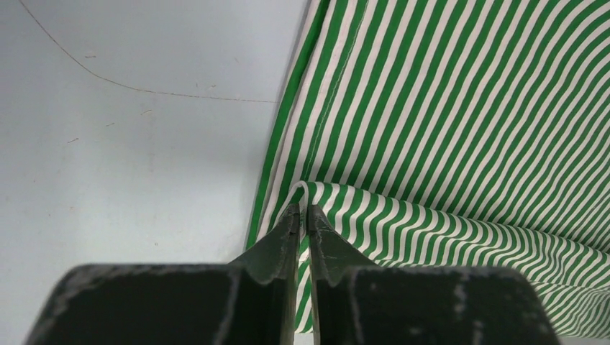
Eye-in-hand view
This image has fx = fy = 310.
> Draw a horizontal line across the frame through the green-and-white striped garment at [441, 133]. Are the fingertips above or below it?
below
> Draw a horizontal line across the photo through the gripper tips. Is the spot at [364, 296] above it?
no
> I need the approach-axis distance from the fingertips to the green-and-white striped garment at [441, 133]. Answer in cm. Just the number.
4.6
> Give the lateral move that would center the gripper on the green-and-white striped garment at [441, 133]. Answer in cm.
7.7 right
